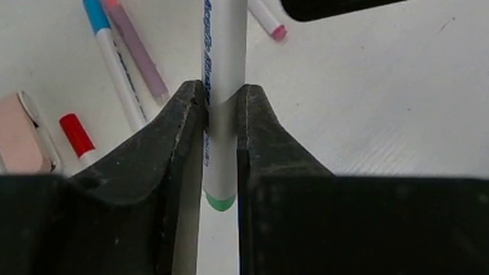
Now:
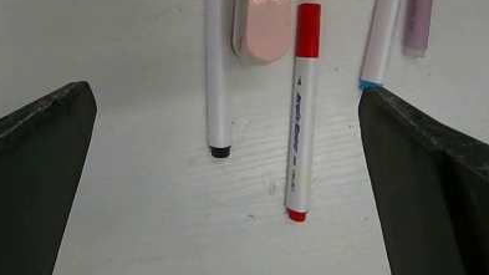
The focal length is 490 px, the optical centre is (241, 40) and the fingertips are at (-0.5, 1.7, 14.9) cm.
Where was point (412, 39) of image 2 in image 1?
[152, 90]
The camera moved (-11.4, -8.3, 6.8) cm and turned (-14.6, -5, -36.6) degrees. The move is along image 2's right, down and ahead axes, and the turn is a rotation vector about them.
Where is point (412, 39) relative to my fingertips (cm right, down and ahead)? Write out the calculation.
Match in image 1: (152, 90)
Lens distortion: small
Without the rotation = (152, 90) rotated by (14.6, 5, 36.6) degrees = (218, -78)
Shift in x = 218 - 412 = -194 px
Pixels from centre = 218 - 241 = -23 px
Depth = (focal length × move right - pixels from centre × move ahead) / shift = (490 × (-11.4) - (-23) × 6.8) / (-194) = (-5586 - (-156.4)) / (-194) = -5429.6 / (-194) = 28.0 cm
Right of the camera = (x - centre x) × depth / focal length = (412 - 241) × 28.0 / 490 = 9.8 cm
Down from the camera = (y - centre y) × depth / focal length = (39 - 40) × 28.0 / 490 = -0.1 cm
Offset = (right, down, depth) - fingertips = (9.8, -0.1, 28.0) - (-0.5, 1.7, 14.9) = (10.3, -1.8, 13.1) cm
Would closing now pinch that exact spot? no
